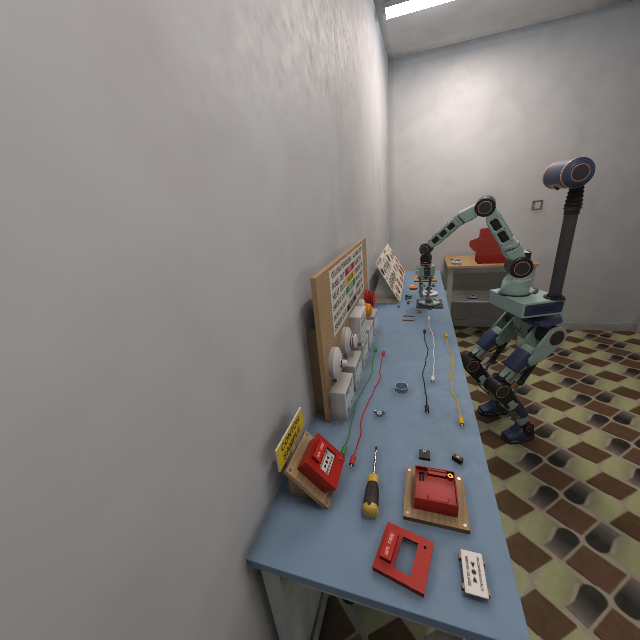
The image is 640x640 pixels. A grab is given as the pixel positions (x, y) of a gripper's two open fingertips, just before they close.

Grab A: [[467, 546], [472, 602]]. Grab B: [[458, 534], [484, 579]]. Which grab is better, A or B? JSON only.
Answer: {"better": "A", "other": "finger_hits_object"}

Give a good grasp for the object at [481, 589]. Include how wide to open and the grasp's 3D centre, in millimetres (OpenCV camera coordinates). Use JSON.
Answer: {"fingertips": [[454, 568], [492, 578]], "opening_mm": 61, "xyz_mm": [276, 457, 532]}

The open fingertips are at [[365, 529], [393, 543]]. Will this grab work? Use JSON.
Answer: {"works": false, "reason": "finger_hits_object"}

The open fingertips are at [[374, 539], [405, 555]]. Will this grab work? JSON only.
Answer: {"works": true}

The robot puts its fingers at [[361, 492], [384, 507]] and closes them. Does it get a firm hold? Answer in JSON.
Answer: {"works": true}

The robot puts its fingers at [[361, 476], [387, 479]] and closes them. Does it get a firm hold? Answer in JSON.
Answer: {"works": false, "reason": "off_balance"}

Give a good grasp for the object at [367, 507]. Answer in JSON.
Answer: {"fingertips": [[361, 495], [383, 498]]}

